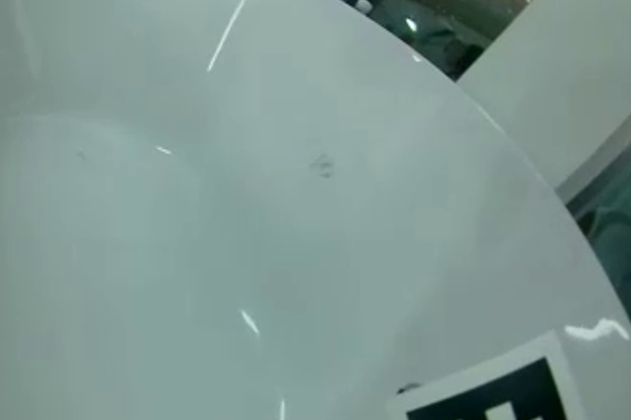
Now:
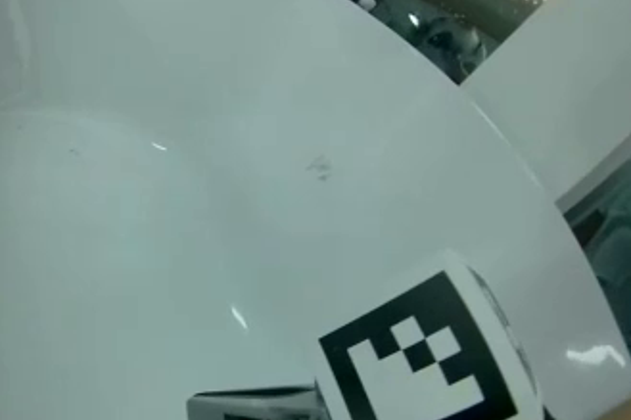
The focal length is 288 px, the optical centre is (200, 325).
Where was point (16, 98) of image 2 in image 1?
[23, 103]
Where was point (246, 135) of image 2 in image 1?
[249, 138]
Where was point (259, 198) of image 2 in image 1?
[263, 199]
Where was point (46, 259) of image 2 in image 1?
[54, 259]
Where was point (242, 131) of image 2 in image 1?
[245, 135]
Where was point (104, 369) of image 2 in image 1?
[111, 367]
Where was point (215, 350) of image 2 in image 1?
[222, 348]
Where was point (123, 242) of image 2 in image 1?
[130, 243]
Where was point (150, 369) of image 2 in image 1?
[157, 367]
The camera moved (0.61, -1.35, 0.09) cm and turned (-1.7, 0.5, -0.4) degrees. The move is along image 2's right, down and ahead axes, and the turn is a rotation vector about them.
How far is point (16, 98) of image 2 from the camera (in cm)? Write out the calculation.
Same point in image 1: (23, 103)
Lens distortion: too large to triangulate
Estimated depth ≈ 42.3 cm
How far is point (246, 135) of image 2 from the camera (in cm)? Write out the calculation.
Same point in image 1: (249, 138)
Lens distortion: too large to triangulate
Estimated depth ≈ 46.3 cm
